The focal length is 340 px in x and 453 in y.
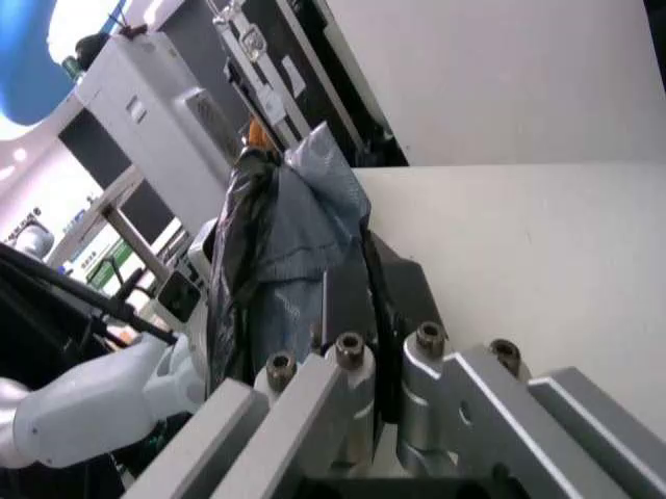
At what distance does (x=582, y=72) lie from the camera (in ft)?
1.426

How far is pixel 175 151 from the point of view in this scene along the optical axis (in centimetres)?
149.3

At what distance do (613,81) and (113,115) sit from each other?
5.384ft

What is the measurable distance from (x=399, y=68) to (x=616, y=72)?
1.321 ft

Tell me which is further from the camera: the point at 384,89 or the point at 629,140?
the point at 384,89

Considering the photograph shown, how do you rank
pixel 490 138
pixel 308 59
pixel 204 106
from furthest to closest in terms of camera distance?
pixel 204 106 > pixel 308 59 > pixel 490 138

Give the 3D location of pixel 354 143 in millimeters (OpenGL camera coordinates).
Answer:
(98, 306, -1282)

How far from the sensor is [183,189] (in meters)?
1.553

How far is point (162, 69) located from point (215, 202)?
0.526 metres

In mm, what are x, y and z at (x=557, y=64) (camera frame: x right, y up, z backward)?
(314, 191, -456)

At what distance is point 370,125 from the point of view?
1354 millimetres

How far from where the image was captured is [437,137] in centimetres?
76.2

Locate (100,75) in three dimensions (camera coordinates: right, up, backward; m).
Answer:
(-0.933, 0.541, -1.371)

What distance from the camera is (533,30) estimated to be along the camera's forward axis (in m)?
0.454

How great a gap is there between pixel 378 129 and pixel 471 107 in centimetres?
75.2

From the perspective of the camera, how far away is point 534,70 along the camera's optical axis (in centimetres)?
48.6

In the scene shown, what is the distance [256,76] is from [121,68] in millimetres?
630

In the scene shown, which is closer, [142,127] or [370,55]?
[370,55]

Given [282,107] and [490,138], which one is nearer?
[490,138]

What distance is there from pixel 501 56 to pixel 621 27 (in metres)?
0.160

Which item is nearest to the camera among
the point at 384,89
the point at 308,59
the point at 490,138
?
the point at 490,138

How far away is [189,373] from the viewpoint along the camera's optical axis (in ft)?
1.330

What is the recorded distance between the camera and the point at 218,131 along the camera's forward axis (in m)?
1.728
